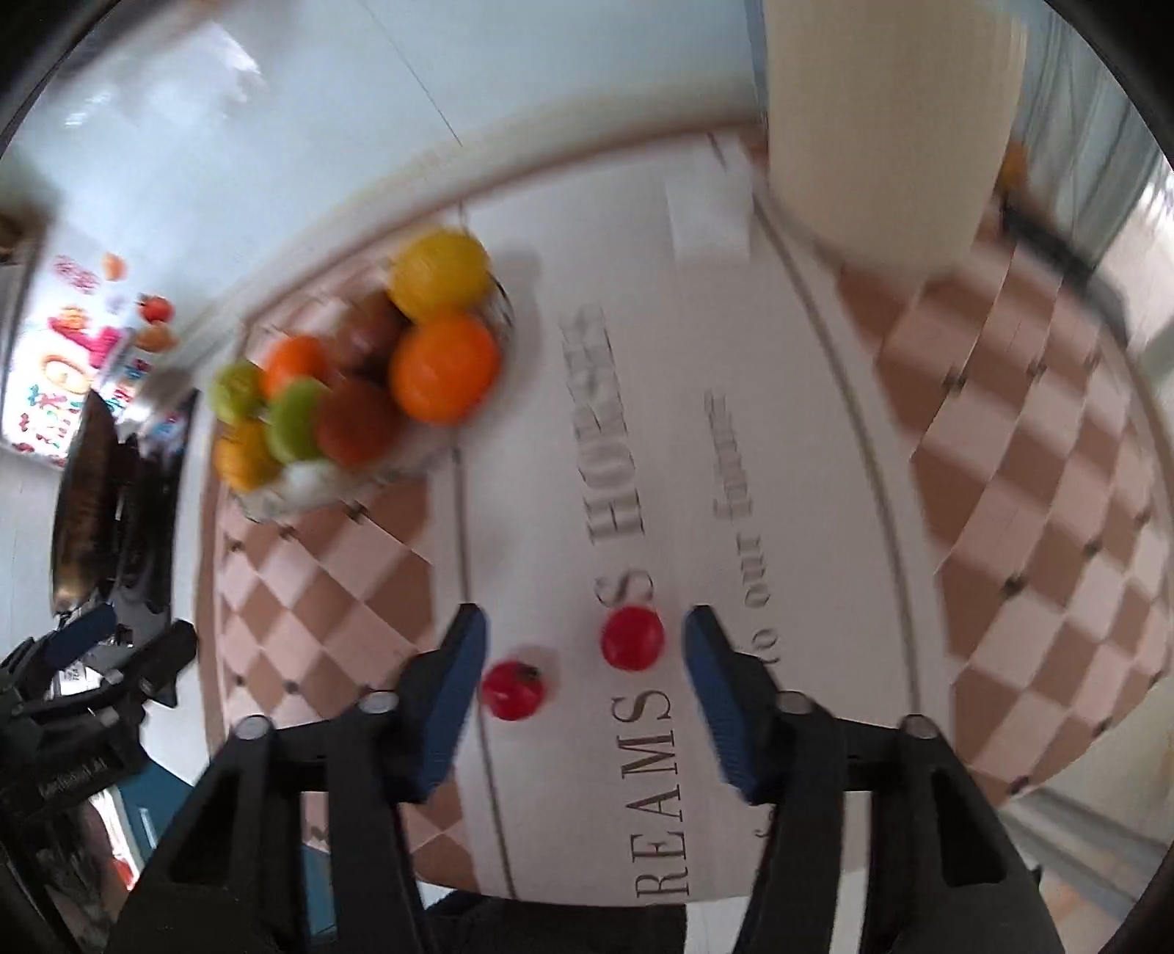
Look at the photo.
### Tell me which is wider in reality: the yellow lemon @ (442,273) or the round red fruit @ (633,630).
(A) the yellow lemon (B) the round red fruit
A

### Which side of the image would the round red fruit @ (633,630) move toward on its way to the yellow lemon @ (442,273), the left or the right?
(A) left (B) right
A

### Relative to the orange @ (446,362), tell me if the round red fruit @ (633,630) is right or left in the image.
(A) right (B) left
A

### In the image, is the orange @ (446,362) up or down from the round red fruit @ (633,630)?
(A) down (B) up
B

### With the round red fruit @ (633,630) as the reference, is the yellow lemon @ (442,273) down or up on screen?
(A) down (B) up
B

